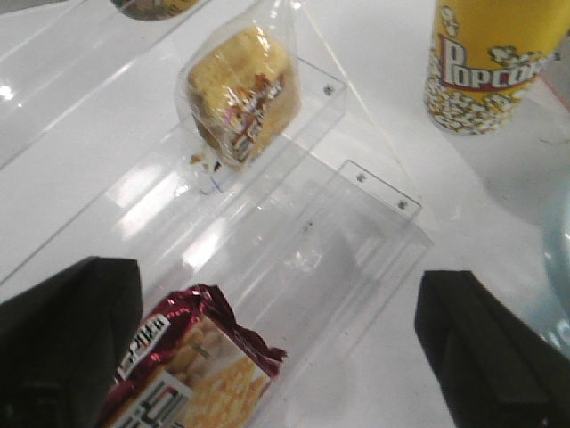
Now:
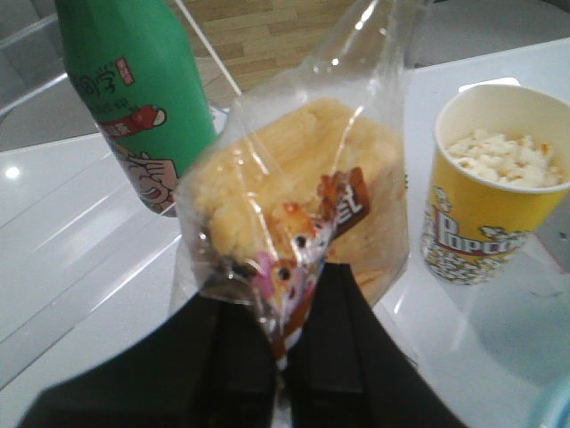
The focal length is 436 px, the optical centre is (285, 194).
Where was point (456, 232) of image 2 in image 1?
[463, 62]
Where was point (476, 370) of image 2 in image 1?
[479, 215]
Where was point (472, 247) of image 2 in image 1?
[480, 80]
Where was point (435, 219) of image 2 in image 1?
[441, 52]
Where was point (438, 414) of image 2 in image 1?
on the gripper
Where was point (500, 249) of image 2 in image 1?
[511, 80]
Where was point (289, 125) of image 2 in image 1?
out of view
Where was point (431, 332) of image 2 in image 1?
[433, 183]
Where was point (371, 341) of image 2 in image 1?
on the gripper
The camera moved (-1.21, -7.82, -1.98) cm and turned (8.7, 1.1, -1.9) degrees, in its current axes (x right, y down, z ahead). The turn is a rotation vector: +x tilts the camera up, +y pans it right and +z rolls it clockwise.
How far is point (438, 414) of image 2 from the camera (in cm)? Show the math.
In image 1: it moves with the camera, so can't triangulate
Estimated depth ≈ 6.8 cm
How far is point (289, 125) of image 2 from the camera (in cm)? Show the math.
In image 1: out of view, so can't triangulate
Estimated depth ≈ 12.7 cm
